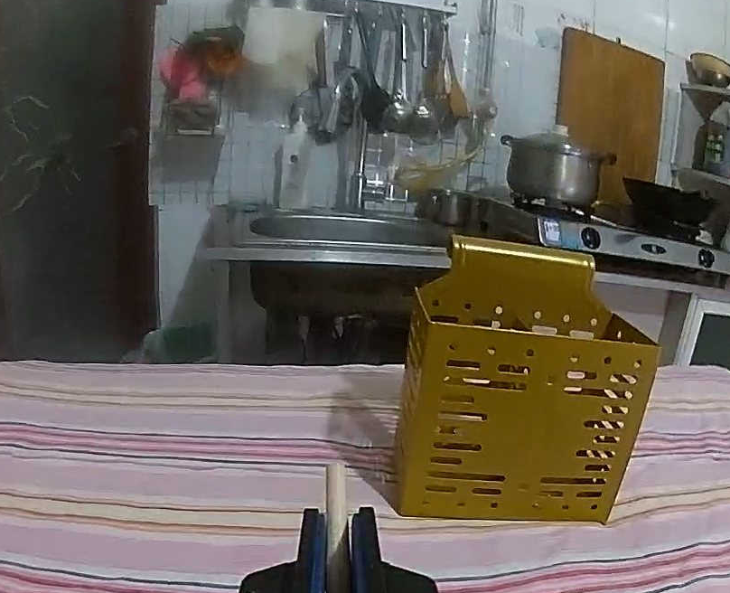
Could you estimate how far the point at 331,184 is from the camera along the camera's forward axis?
1525 mm

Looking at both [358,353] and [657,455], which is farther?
[358,353]

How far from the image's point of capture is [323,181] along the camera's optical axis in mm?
1521

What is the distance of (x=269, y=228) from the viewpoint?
4.112 feet

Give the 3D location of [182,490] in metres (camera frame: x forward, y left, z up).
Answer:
(0.325, 0.116, -0.120)

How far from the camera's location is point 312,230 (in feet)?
4.129

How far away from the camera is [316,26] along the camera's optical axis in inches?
53.62

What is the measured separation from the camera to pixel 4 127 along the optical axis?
53.54 inches

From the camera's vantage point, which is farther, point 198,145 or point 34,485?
point 198,145

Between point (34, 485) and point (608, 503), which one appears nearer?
point (34, 485)

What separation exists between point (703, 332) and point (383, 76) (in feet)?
3.645

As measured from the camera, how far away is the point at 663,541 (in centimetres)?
31.1

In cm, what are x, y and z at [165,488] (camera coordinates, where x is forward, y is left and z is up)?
(32.3, 12.7, -11.9)

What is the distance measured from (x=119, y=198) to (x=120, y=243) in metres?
0.136

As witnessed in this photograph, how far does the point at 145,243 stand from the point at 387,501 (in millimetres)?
1402

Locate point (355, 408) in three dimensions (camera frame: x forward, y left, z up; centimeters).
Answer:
(45.2, 0.8, -9.1)

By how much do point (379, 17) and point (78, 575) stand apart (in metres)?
1.526

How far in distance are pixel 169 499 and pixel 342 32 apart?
140.8 cm

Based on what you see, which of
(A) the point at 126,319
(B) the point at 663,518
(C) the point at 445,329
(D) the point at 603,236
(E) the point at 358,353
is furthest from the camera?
(A) the point at 126,319

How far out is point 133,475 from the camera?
33.0 cm

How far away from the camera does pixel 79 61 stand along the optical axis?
1.362 meters

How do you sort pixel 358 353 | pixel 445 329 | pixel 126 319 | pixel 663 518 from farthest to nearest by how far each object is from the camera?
pixel 126 319 > pixel 358 353 > pixel 663 518 > pixel 445 329

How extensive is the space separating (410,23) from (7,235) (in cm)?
133.3
